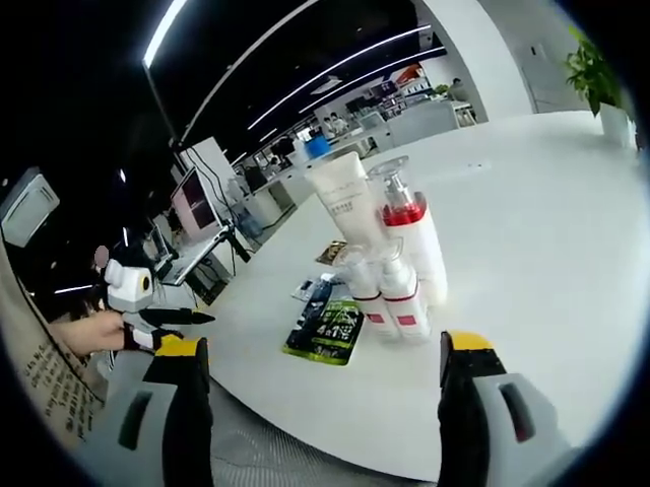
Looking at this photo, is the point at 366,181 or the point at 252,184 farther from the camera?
the point at 252,184

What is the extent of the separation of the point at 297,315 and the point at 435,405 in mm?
251

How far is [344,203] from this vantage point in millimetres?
201

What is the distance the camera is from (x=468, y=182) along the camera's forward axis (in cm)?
37.8

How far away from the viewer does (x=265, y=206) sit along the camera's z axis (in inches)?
132.87

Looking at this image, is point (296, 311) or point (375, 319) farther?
point (296, 311)

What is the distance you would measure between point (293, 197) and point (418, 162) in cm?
265.8

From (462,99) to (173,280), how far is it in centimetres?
388.2

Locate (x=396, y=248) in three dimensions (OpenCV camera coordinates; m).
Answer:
(0.052, 0.004, 0.148)

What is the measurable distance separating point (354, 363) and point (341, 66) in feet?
15.877

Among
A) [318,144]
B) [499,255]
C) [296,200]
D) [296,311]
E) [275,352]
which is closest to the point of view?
[499,255]

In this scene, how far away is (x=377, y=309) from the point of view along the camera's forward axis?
178 millimetres

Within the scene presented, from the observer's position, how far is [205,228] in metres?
0.685

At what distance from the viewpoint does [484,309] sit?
0.554ft

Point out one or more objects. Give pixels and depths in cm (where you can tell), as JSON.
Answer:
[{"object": "small gold packet", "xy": [332, 251]}, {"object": "taller white pump bottle", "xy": [413, 235], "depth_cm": 17.0}, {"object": "white tube", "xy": [340, 194], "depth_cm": 19.7}]

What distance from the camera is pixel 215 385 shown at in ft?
0.874

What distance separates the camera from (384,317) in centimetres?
18.1

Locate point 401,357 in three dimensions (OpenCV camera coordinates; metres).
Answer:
(0.080, 0.118, 0.185)
